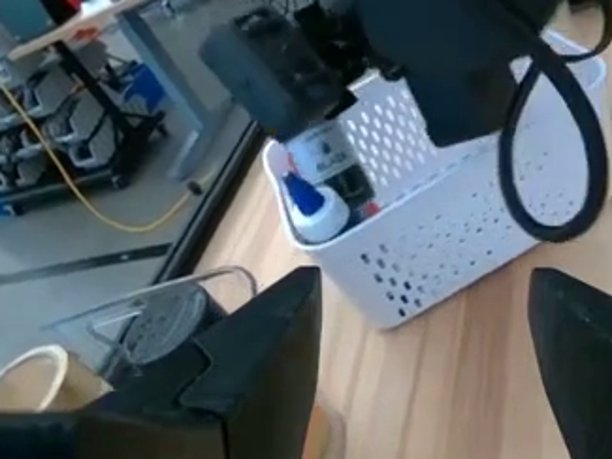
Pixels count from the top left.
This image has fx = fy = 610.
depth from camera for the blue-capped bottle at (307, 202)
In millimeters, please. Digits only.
314
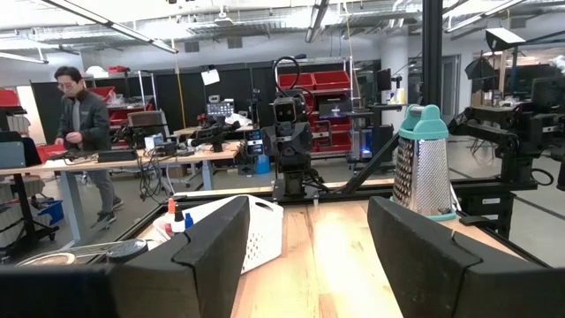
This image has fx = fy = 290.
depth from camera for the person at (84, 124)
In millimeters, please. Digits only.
2452
